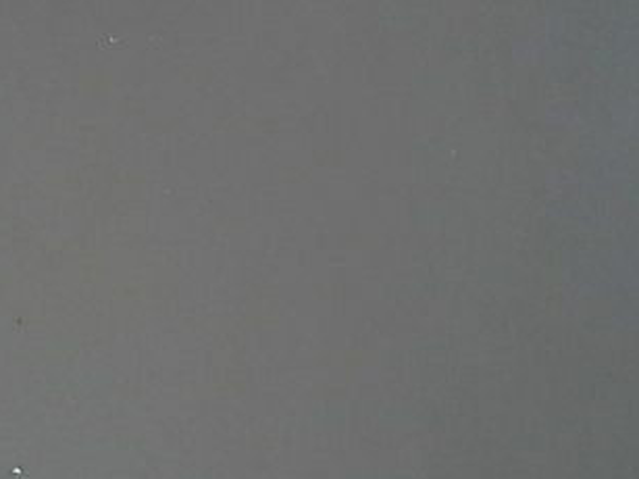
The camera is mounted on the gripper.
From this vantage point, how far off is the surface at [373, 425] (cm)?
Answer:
39 cm or so.
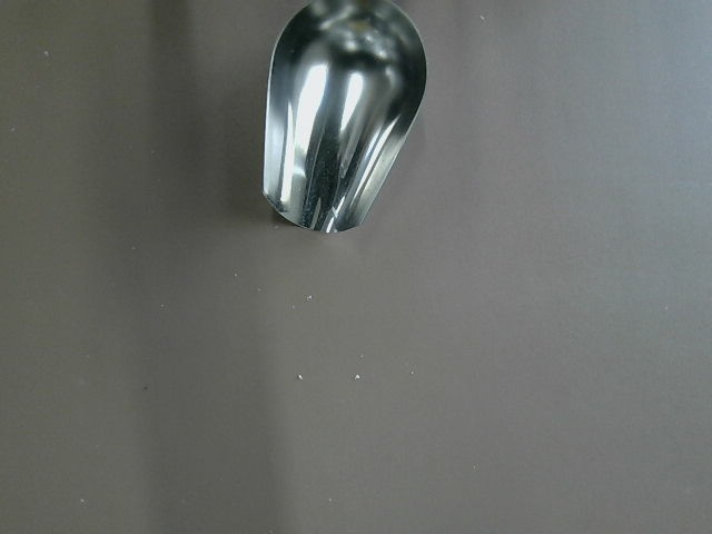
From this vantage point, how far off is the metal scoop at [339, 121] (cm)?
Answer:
33 cm or so.
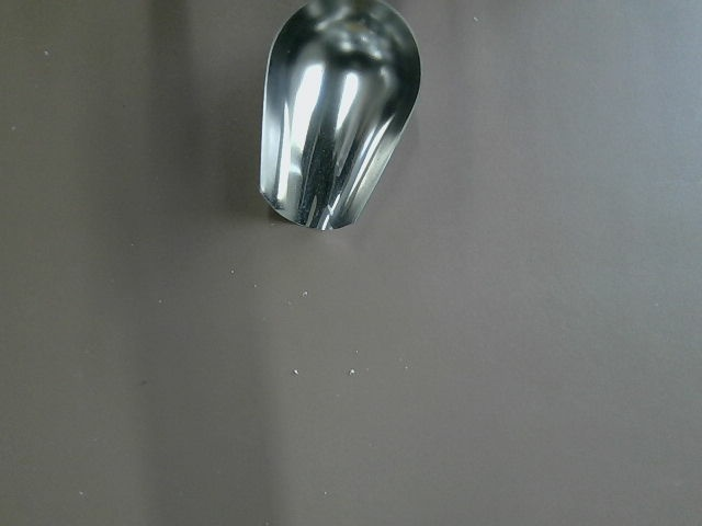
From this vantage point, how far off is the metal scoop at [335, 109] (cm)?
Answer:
33 cm or so.
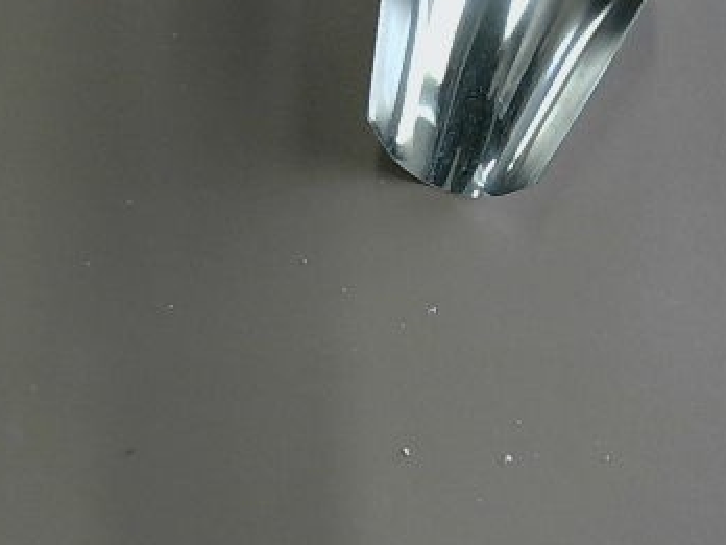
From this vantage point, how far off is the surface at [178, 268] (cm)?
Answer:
38 cm or so.
